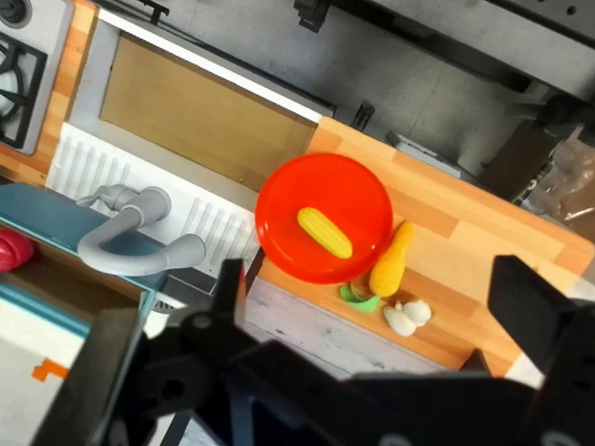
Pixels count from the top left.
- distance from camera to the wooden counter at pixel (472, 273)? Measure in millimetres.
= 634
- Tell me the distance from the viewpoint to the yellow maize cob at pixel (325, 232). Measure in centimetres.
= 62.0
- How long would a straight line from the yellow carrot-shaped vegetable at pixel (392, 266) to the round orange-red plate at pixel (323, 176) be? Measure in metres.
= 0.152
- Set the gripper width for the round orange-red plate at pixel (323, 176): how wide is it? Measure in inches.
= 7.4
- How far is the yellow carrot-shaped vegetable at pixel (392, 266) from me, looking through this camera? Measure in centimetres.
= 61.1
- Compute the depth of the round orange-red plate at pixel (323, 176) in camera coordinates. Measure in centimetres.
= 61.1
